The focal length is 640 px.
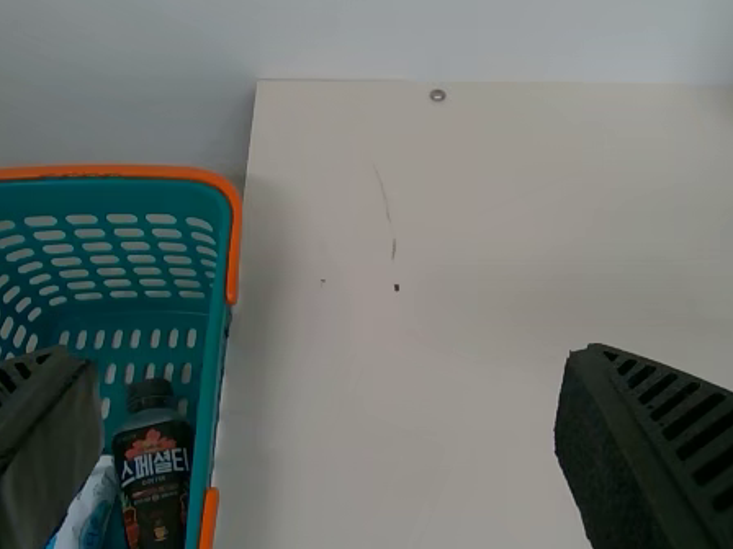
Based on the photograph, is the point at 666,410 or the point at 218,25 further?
the point at 218,25

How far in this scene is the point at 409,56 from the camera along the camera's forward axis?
58.4 cm

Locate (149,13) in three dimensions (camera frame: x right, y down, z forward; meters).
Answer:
(-0.182, -0.219, 0.547)

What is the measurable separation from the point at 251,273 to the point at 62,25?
0.907 ft

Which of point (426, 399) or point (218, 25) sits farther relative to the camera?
point (218, 25)

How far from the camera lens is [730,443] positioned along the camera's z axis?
82 mm

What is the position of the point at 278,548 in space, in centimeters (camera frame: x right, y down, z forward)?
(-5.7, 17.8, 40.6)

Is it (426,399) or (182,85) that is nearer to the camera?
(426,399)

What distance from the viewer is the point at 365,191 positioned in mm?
547

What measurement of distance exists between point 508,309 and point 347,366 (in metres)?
0.132

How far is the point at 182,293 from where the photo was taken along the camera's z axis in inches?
24.58

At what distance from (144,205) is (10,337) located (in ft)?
0.630

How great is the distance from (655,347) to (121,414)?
0.470 m

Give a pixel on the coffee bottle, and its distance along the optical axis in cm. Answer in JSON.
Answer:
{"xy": [156, 489], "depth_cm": 49.2}

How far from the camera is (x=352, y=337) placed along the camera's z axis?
0.480 meters

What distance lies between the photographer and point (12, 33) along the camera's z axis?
0.564 m

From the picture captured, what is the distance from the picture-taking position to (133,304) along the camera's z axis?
640 mm

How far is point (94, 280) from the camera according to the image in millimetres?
607
